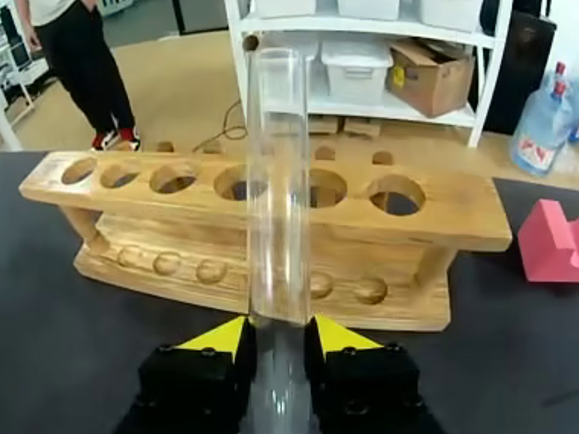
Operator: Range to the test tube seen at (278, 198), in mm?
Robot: Approximately 107 mm.
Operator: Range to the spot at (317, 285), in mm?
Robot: Approximately 170 mm.
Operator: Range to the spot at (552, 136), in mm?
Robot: Approximately 1059 mm.
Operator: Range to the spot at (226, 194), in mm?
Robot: Approximately 128 mm.
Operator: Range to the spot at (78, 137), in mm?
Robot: Approximately 1804 mm.
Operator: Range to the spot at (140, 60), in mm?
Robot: Approximately 2540 mm.
